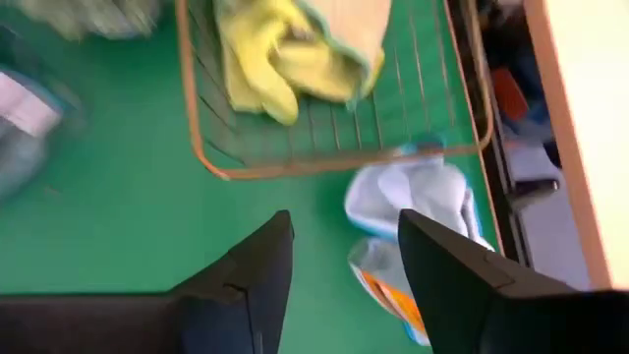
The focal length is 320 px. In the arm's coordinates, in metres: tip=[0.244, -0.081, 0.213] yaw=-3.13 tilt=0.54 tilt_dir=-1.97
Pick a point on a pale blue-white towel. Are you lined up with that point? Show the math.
Pale blue-white towel: at (413, 197)
Going straight down, the gripper lands at: (275, 224)
Gap right in the image ≈ 0.105 m
Gap up in the image ≈ 0.023 m
Image right, in the arm's axes = (cos(yaw), sin(yaw)) = (cos(-3.13), sin(-3.13)) = (-1.000, -0.012)
Image up, in the arm's axes = (-sin(yaw), cos(yaw)) = (0.012, -1.000)
Move = gap right × image right + gap up × image up = 0.105 × (-1.000, -0.012) + 0.023 × (0.012, -1.000) = (-0.105, -0.024) m
Goal = tip + move = (0.244, -0.081) + (-0.105, -0.024) = (0.139, -0.105) m
Distance to move = √((-0.105)² + (-0.024)²) = 0.108 m
Lined up (within 0.02 m)? 0.108 ≥ 0.02, so no
